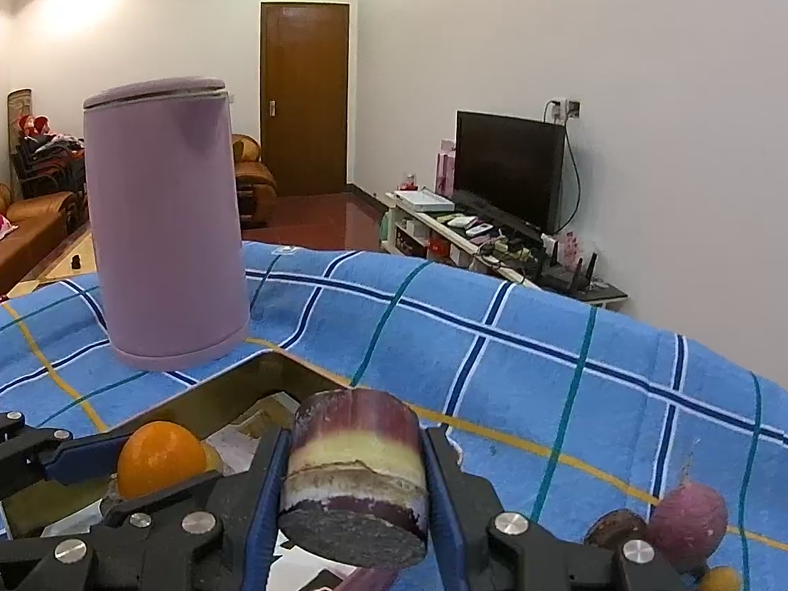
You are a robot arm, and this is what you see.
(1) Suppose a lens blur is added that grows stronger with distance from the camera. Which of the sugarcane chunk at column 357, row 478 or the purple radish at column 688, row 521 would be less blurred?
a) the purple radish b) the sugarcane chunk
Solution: b
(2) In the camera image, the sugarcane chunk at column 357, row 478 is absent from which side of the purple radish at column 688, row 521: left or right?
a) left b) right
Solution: b
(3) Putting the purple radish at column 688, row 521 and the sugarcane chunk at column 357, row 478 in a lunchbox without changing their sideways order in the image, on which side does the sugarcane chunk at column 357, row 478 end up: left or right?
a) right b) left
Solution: b
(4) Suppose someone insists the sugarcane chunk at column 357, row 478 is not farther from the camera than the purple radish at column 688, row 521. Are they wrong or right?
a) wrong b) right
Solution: b
